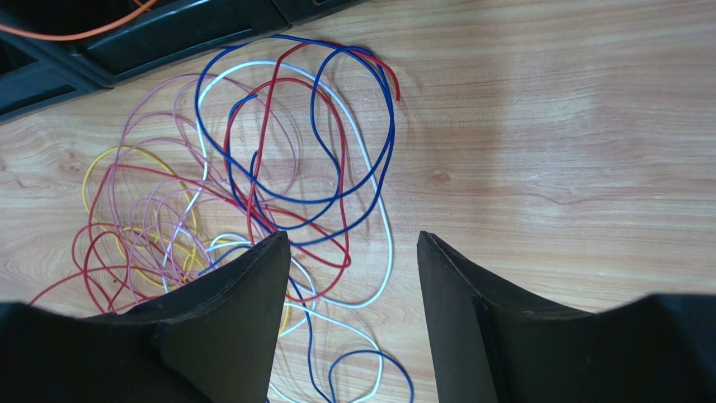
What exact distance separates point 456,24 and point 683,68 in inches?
3.68

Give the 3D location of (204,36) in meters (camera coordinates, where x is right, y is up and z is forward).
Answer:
(-0.073, 0.080, 0.175)

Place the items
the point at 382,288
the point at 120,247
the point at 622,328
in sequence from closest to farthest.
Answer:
the point at 622,328, the point at 382,288, the point at 120,247

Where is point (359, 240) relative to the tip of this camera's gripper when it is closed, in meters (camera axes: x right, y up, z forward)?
(0.004, -0.008, 0.072)

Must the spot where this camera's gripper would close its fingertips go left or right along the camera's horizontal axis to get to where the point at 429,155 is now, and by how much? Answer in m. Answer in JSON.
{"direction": "right", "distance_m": 0.041}

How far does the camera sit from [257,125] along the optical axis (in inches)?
8.51

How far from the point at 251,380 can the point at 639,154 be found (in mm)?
183

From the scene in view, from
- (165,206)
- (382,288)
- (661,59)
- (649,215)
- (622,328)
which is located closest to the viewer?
(622,328)

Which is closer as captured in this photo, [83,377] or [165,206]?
[83,377]

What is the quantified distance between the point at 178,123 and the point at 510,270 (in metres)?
0.222

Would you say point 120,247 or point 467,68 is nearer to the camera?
point 467,68

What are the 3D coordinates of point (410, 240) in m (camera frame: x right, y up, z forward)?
(0.033, -0.023, 0.210)

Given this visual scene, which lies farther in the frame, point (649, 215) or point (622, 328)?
point (649, 215)

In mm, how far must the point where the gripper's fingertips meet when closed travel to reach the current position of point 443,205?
71

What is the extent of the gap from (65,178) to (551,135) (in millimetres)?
346

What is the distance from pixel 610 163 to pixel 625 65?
4.3cm

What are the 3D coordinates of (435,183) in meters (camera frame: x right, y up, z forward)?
(0.044, 0.009, 0.195)

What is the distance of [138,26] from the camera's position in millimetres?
165

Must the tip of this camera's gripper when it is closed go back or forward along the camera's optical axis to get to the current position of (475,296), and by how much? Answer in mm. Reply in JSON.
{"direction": "back", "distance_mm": 69}

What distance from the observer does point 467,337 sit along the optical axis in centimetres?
8.3

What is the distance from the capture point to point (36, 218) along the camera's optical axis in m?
0.315

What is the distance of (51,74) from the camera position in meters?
0.195

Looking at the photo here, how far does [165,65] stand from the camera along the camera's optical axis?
19.2 centimetres

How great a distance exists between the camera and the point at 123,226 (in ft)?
0.930

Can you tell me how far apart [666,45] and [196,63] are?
0.233 metres

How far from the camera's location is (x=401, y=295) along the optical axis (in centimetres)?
22.5

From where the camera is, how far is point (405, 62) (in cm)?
17.9
